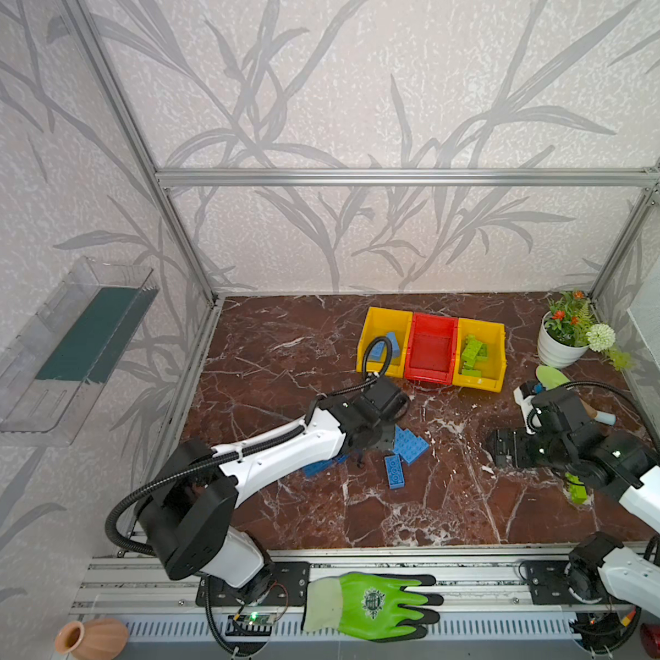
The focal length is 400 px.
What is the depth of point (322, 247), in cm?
114.1
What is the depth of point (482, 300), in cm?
123.0
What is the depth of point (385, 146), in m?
0.927
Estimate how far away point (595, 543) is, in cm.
67.8
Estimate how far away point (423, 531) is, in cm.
81.0
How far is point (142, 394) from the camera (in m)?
0.947
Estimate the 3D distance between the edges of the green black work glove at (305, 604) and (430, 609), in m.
0.221
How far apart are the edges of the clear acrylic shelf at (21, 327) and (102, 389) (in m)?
0.170
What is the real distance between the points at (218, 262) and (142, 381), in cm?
39.8
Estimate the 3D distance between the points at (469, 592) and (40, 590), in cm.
73.2
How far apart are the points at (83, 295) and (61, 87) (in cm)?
36.4
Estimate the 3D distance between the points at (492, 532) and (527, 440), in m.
0.249
